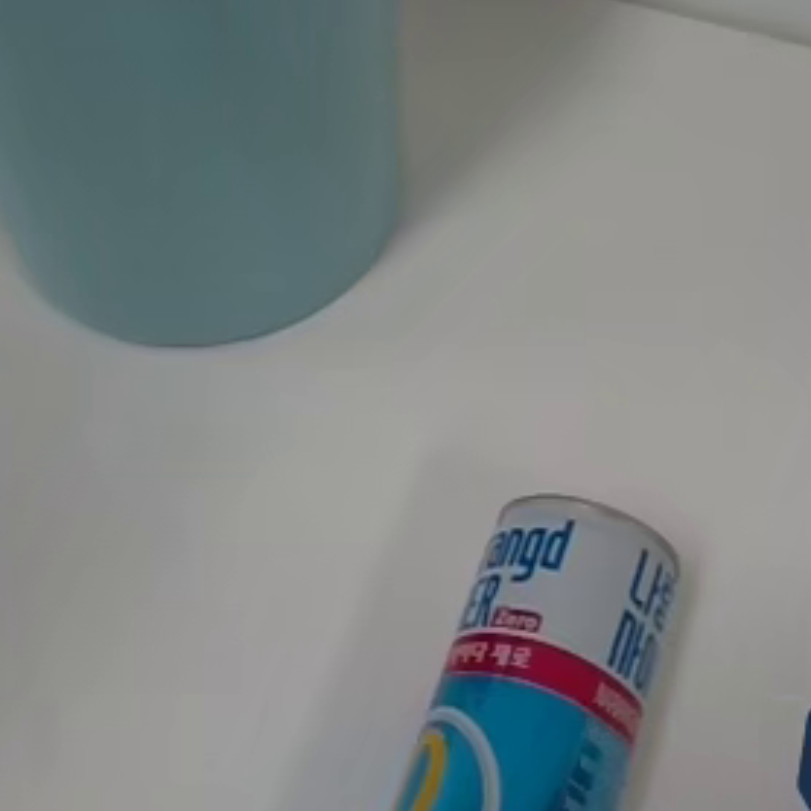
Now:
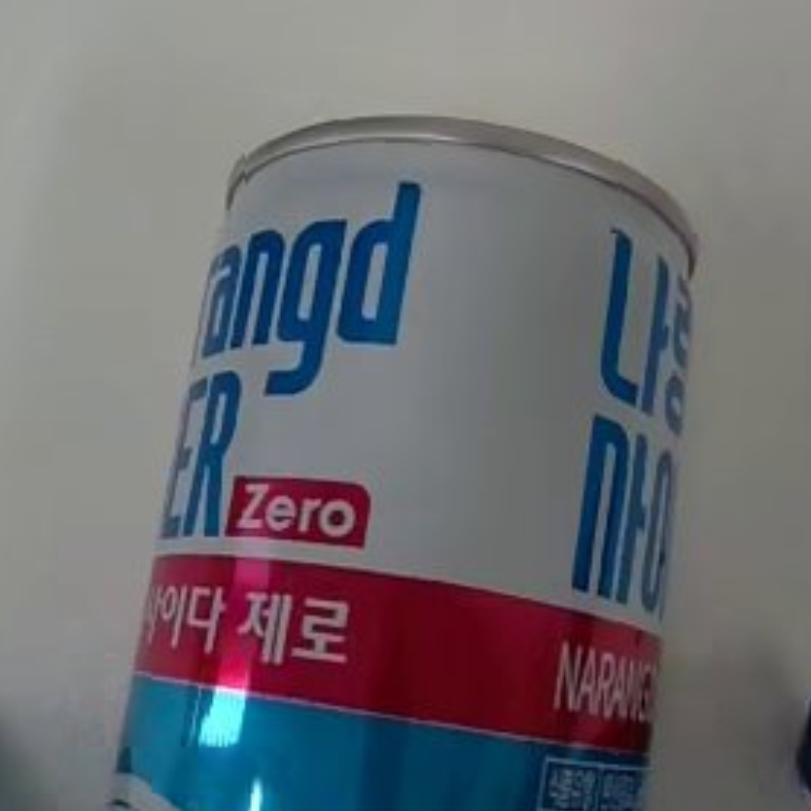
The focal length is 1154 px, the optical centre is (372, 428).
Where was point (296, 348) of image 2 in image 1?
[524, 568]
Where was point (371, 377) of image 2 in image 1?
[549, 581]
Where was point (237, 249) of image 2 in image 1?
[504, 533]
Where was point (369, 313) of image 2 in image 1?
[551, 560]
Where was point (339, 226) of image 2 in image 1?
[544, 530]
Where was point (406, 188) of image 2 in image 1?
[570, 521]
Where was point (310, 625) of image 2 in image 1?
[516, 655]
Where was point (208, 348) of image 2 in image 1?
[489, 565]
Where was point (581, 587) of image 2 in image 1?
[610, 666]
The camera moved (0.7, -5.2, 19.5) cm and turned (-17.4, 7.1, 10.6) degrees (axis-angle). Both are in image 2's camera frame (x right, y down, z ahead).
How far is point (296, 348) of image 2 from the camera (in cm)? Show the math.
In image 1: (524, 568)
Lens distortion: small
Corrected for the turn = (524, 568) rotated by (17.4, -7.1, -10.6) degrees = (371, 199)
Disparity in y = 199 - 348 = -149 px
Pixels from centre = 199 - 428 = -229 px
Depth = (focal length · move down - pixels from centre · move ahead) / disparity = (1154 · (-5.2) - (-229) · 19.5) / (-149) = (-6000.8 - (-4465.5)) / (-149) = -1535.3 / (-149) = 10.3 cm
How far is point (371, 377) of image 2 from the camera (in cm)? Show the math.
In image 1: (549, 581)
Lens distortion: small
Corrected for the turn = (549, 581) rotated by (17.4, -7.1, -10.6) degrees = (398, 207)
Disparity in y = 207 - 377 = -170 px
Pixels from centre = 207 - 428 = -221 px
Depth = (focal length · move down - pixels from centre · move ahead) / disparity = (1154 · (-5.2) - (-221) · 19.5) / (-170) = (-6000.8 - (-4309.5)) / (-170) = -1691.3 / (-170) = 9.9 cm
